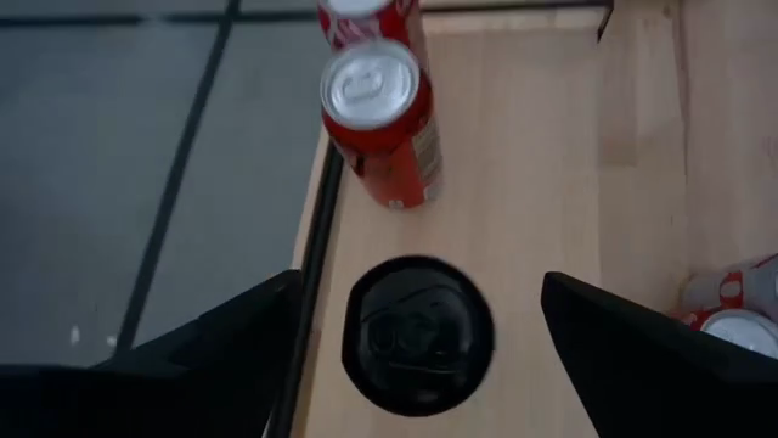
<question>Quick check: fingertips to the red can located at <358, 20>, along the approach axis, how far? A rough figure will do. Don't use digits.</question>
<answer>seventeen centimetres</answer>
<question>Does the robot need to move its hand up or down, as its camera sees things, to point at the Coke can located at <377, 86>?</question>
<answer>up</answer>
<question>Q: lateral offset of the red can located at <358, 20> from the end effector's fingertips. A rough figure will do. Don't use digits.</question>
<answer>left three centimetres</answer>
